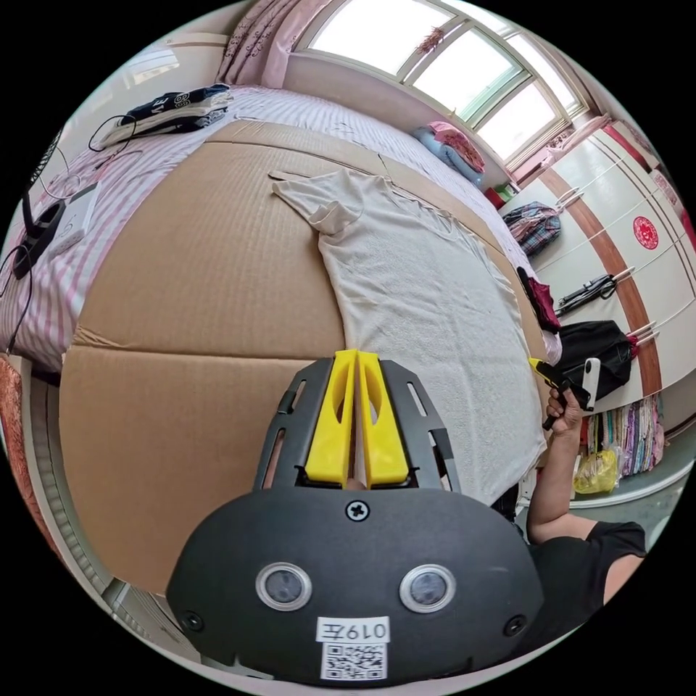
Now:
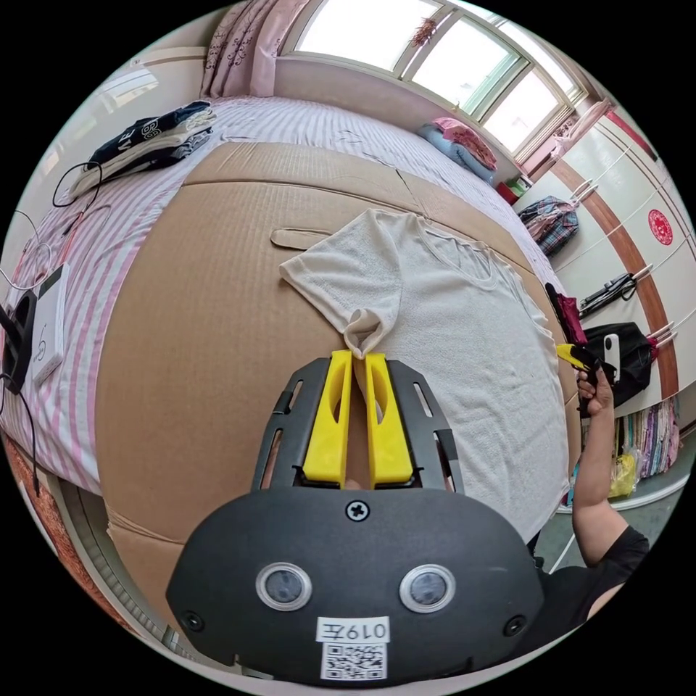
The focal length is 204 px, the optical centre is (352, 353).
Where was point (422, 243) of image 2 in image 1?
[386, 196]
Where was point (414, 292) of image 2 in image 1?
[373, 218]
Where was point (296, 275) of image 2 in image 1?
[283, 191]
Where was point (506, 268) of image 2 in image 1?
[469, 235]
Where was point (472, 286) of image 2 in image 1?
[428, 230]
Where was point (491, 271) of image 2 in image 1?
[452, 231]
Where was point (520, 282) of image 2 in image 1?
[484, 248]
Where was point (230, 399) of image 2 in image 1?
[220, 243]
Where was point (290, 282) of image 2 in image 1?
[278, 194]
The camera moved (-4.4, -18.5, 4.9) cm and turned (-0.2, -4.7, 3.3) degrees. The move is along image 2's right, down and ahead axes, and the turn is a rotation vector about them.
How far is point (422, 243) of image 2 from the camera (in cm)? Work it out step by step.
In image 1: (386, 196)
Lens distortion: too large to triangulate
Depth ≈ 37.7 cm
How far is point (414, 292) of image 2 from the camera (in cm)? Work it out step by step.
In image 1: (373, 218)
Lens distortion: too large to triangulate
Depth ≈ 31.0 cm
